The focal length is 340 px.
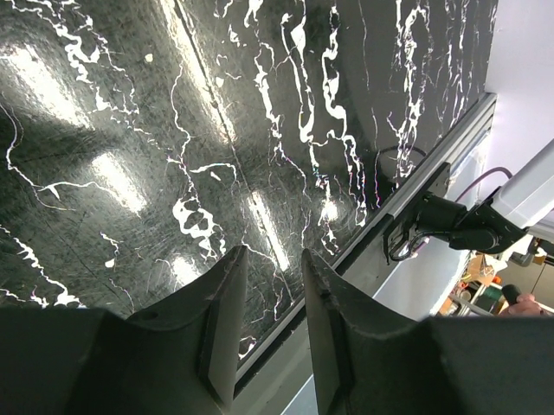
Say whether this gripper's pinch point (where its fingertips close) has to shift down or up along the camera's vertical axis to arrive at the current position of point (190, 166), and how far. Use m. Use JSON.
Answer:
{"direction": "up", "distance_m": 0.049}

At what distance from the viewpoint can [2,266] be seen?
6.73 inches

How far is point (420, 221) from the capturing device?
52.7cm

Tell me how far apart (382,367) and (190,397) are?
41mm

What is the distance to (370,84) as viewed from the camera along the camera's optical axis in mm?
343

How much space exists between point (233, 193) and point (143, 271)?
8.7cm

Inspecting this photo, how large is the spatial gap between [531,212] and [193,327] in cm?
47.7

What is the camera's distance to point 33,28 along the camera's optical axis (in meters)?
0.148

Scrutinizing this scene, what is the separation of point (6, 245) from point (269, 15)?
21.1 centimetres

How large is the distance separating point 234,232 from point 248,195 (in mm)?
33

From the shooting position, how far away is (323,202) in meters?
0.357

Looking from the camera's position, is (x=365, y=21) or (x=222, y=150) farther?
(x=365, y=21)

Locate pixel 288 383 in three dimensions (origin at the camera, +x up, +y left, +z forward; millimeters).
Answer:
(-226, -14, 439)

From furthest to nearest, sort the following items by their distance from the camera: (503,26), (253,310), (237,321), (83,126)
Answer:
1. (503,26)
2. (253,310)
3. (83,126)
4. (237,321)

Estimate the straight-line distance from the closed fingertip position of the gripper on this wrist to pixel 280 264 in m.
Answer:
0.195

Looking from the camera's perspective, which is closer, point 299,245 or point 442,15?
point 299,245

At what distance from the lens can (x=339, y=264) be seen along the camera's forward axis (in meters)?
0.454

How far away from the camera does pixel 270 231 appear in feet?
1.025

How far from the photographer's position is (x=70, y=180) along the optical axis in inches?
7.07

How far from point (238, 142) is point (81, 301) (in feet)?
0.485

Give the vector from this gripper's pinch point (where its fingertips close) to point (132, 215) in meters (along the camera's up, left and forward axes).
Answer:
(0.016, 0.090, 0.062)

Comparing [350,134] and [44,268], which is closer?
[44,268]

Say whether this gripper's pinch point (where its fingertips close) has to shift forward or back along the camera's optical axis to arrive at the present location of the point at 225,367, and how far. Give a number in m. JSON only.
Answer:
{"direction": "back", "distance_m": 0.061}

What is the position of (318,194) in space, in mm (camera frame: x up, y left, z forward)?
(16, -41, 345)

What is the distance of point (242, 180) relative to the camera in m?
0.266

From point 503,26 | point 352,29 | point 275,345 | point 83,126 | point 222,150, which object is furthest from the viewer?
point 503,26

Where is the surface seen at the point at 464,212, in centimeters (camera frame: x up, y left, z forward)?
(-0.2, -27.5, 49.6)
